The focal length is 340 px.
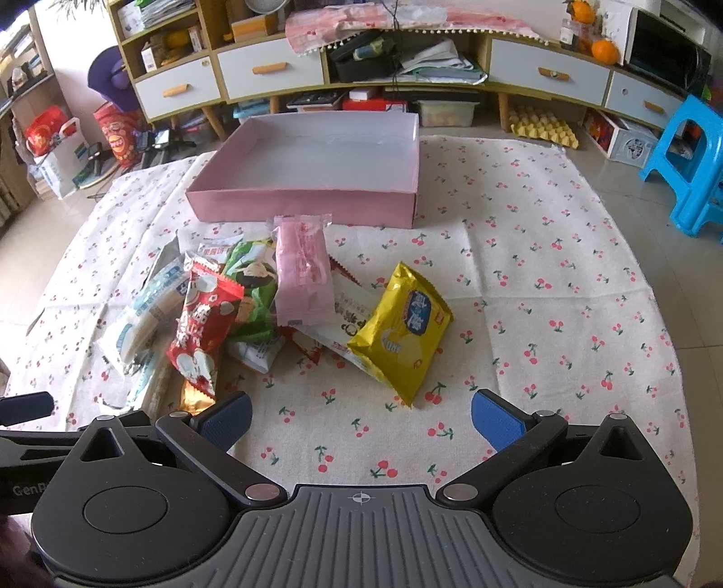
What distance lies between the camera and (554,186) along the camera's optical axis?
35.6 centimetres

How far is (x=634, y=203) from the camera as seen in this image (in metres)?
0.845

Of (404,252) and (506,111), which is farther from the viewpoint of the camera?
(506,111)

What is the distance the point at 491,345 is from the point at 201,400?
22.5 centimetres

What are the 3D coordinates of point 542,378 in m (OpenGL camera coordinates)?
(0.138, -0.051, -0.230)

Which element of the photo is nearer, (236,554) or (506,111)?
(236,554)

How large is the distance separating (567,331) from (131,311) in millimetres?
368

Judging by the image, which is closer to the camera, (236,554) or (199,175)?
(236,554)

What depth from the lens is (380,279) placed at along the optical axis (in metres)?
0.294

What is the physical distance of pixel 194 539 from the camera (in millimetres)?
40

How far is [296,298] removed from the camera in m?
0.220

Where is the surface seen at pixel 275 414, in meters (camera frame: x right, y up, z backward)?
(-0.063, -0.074, -0.230)

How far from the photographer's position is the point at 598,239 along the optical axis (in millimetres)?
297

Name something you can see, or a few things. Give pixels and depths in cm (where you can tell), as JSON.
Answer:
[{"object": "blue stool", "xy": [692, 168]}, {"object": "yellow packet", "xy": [402, 333], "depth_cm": 22.6}, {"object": "pink packet", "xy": [303, 272], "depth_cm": 22.7}]

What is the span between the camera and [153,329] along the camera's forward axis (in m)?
0.234

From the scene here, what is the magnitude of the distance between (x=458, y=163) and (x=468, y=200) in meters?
0.082

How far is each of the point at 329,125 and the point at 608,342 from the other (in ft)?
1.392

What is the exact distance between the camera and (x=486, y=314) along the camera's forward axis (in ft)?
0.875
